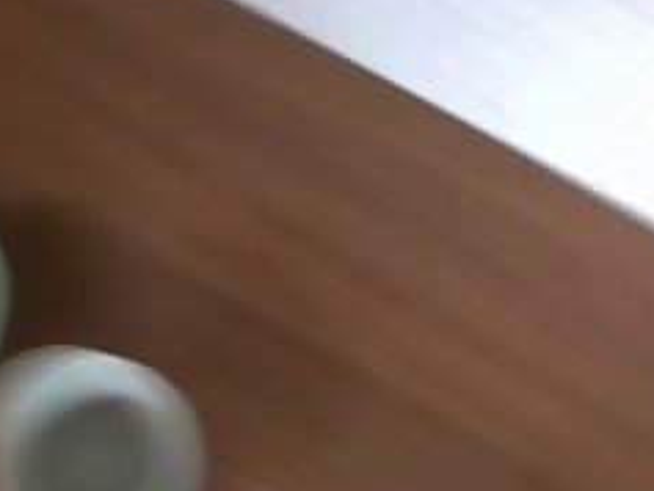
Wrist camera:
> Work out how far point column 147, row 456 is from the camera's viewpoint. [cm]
41 centimetres, roughly.
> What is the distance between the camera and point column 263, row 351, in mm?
441 millimetres or so.
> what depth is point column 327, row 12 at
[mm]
The depth is 478 millimetres.
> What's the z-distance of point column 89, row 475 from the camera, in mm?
406 millimetres.
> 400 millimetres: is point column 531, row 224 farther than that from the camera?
yes
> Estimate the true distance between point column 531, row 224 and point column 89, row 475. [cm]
Somewhere around 26 centimetres.
